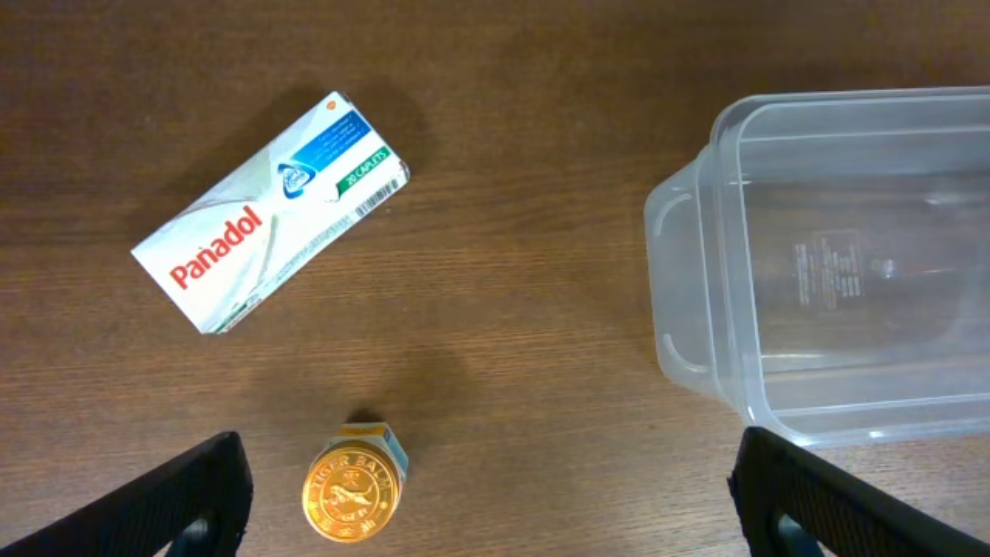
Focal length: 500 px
Identify the small gold-lidded jar and give its position relative to the camera as x, y, z in cm, using the axes x forward, y left, z up. (20.4, 5.7, -8.1)
